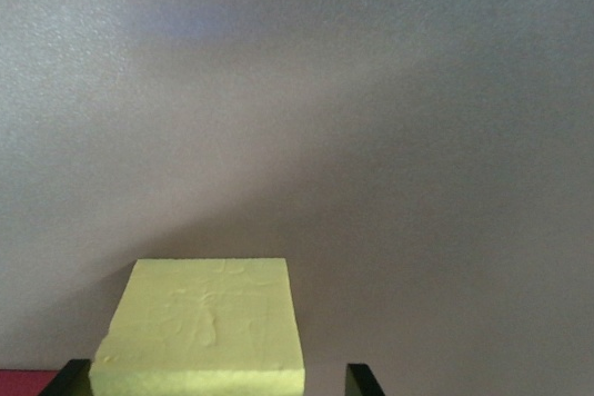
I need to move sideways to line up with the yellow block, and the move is 0.003 m left.
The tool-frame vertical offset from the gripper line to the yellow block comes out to 0.024 m up.
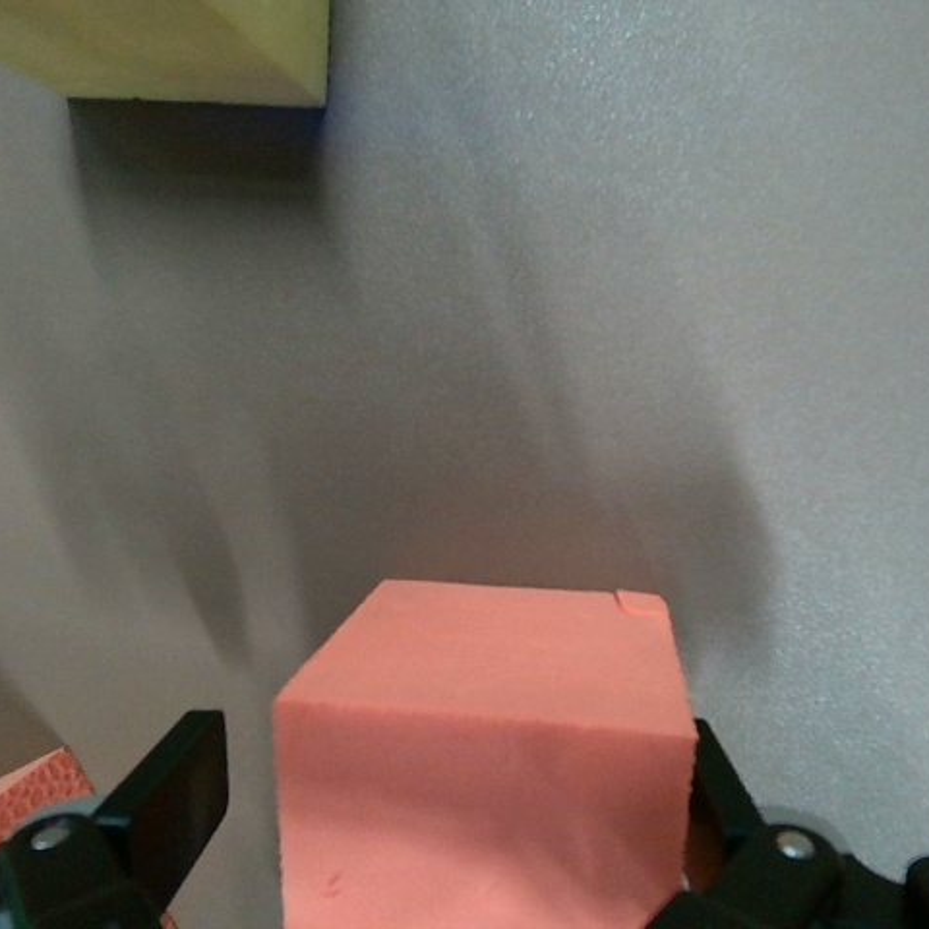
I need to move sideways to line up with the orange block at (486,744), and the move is 0.009 m right.
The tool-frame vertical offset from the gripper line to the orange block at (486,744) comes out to 0.028 m up.
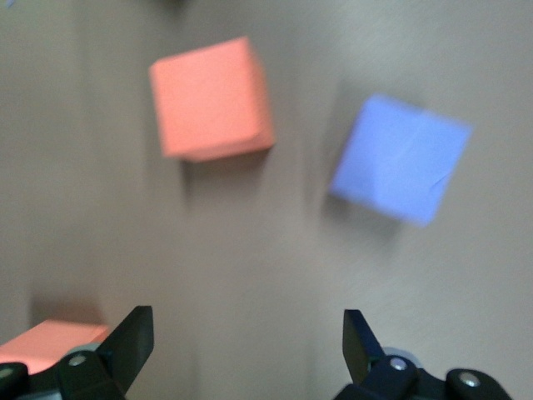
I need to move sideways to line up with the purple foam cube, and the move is 0.087 m right.
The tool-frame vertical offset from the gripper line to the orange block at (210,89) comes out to 0.129 m up.
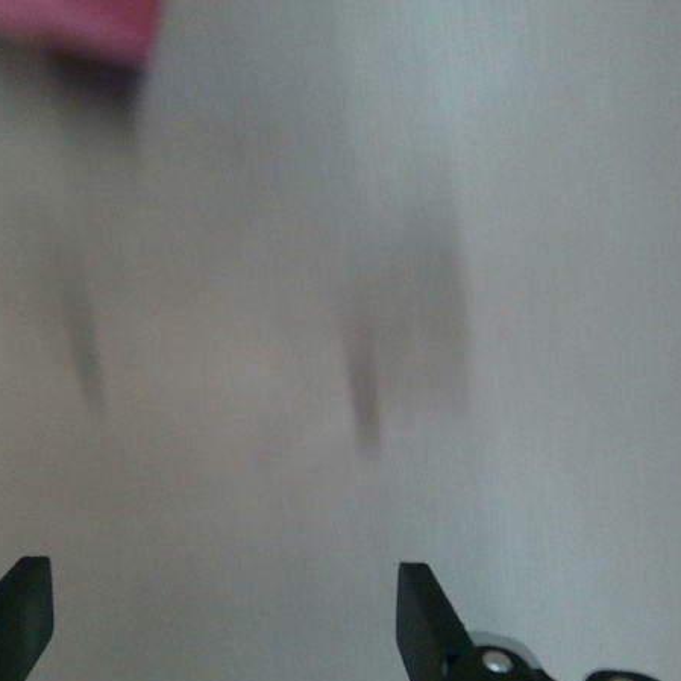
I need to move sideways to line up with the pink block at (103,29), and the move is 0.033 m left.
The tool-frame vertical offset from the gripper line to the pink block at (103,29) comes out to 0.156 m up.
